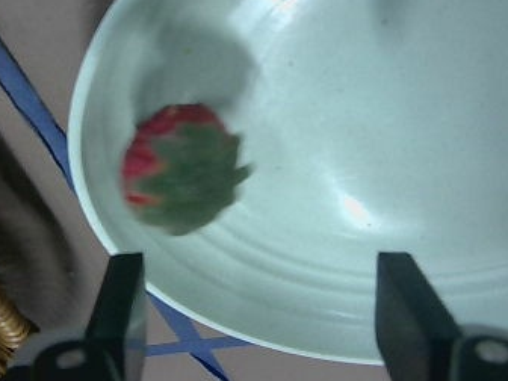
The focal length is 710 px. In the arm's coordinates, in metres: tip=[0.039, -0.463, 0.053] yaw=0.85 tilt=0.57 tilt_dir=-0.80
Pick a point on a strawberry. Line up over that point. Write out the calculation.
Strawberry: at (180, 174)
Where the gripper would land: (262, 131)
Error right in the picture ≈ -0.021 m
Error up in the picture ≈ -0.001 m
Picture right, in the arm's axes = (cos(yaw), sin(yaw)) = (cos(0.85), sin(0.85)) = (0.660, 0.751)
Picture up, in the arm's axes = (-sin(yaw), cos(yaw)) = (-0.751, 0.660)
Move = error right × picture right + error up × picture up = -0.021 × (0.660, 0.751) + (-0.001) × (-0.751, 0.660) = (-0.013, -0.016) m
Goal = tip + move = (0.039, -0.463) + (-0.013, -0.016) = (0.026, -0.479) m
Distance to move = √((-0.013)² + (-0.016)²) = 0.021 m
Lined up before moving (within 0.02 m)? 0.021 ≥ 0.02, so no
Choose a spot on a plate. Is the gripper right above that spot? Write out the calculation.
Plate: at (427, 9)
Where the gripper would land: (262, 131)
Error right in the picture ≈ 0.037 m
Error up in the picture ≈ 0.041 m
Picture right, in the arm's axes = (cos(yaw), sin(yaw)) = (cos(0.85), sin(0.85)) = (0.660, 0.751)
Picture up, in the arm's axes = (-sin(yaw), cos(yaw)) = (-0.751, 0.660)
Move = error right × picture right + error up × picture up = 0.037 × (0.660, 0.751) + 0.041 × (-0.751, 0.660) = (-0.006, 0.055) m
Goal = tip + move = (0.039, -0.463) + (-0.006, 0.055) = (0.033, -0.408) m
Distance to move = √((-0.006)² + 0.055²) = 0.055 m
Lined up (within 0.02 m)? 0.055 ≥ 0.02, so no
